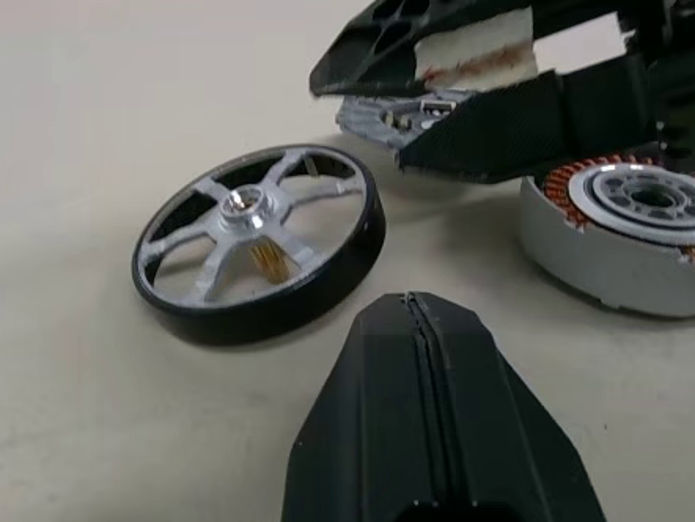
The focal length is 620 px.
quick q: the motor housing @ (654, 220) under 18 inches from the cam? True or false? True.
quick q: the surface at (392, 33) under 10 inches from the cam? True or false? True.
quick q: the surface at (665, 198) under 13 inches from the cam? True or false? True.
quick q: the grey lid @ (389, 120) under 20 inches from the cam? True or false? True.
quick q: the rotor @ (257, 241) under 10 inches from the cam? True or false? True.
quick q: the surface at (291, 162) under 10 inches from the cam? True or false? True.
